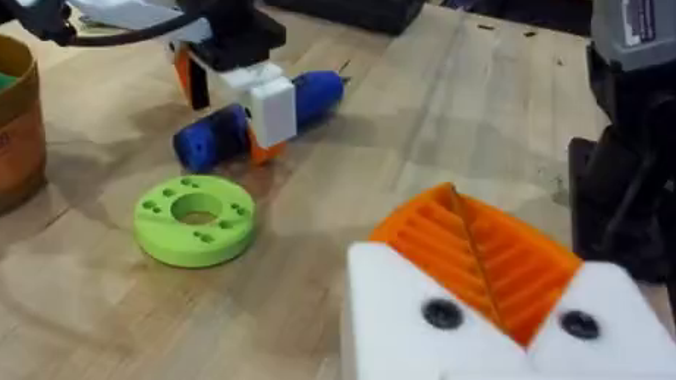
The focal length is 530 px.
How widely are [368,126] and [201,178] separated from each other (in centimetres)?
20.9

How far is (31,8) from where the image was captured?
317 millimetres

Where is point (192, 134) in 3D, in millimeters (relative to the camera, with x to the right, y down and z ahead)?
(-123, -47, 448)

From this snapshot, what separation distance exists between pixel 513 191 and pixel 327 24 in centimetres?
43.3

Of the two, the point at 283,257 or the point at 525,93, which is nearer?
the point at 283,257

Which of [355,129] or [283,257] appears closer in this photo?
[283,257]

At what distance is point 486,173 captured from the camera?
1.707 ft

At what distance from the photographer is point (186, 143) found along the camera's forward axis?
0.45 m

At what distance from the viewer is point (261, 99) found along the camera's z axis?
0.39 meters

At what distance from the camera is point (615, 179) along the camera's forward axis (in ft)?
1.52

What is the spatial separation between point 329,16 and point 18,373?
654 millimetres

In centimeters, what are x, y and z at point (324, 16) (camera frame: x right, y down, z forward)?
(-2.0, -26.5, 81.3)

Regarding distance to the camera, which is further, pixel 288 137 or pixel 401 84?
pixel 401 84

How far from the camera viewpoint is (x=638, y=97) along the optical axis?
40.3 centimetres

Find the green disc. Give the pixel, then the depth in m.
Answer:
(194, 219), 0.410 m

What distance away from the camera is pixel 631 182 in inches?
17.89

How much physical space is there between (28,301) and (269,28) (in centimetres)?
25.4

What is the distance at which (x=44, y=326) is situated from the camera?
32.2 cm
